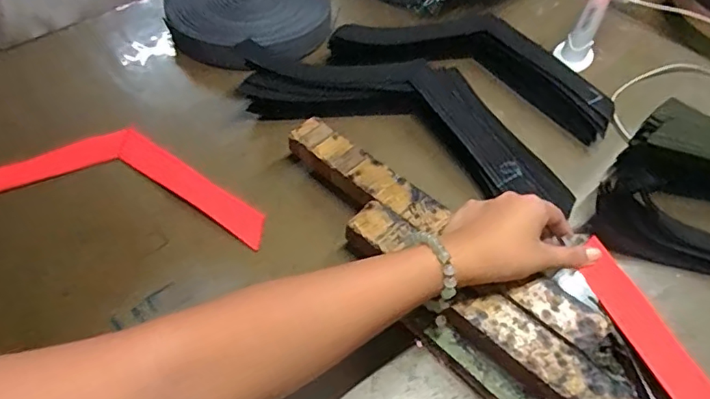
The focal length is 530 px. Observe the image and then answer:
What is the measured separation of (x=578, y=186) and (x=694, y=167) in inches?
4.07

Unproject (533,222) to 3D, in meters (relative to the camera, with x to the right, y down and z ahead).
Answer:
(0.138, 0.018, 0.412)

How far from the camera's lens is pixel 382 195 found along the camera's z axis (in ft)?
1.557

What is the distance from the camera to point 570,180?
0.555 metres

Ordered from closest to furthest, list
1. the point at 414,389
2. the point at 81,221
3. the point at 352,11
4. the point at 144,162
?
the point at 414,389 < the point at 81,221 < the point at 144,162 < the point at 352,11

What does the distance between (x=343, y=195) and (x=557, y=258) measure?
0.199 metres

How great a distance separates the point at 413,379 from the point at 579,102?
1.182 ft

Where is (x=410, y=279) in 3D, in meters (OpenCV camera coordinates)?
(0.038, 0.054, 0.360)

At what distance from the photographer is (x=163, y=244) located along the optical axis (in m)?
0.471

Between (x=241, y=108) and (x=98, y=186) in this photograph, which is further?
(x=241, y=108)

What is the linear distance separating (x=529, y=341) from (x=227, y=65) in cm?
47.1

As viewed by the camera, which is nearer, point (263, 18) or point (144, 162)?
point (144, 162)

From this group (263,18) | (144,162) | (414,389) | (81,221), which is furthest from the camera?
(263,18)

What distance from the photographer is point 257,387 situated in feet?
0.979

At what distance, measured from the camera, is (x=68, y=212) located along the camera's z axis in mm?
498

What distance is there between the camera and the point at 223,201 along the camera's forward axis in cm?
51.4

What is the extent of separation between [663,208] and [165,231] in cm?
46.3

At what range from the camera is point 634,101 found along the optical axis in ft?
2.139

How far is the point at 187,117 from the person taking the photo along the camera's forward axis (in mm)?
616

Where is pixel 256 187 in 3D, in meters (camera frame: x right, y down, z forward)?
(-0.099, -0.012, 0.539)

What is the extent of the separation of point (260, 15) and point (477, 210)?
0.388 m

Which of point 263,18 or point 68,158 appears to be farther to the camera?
point 263,18

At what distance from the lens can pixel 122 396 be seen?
25.6 cm
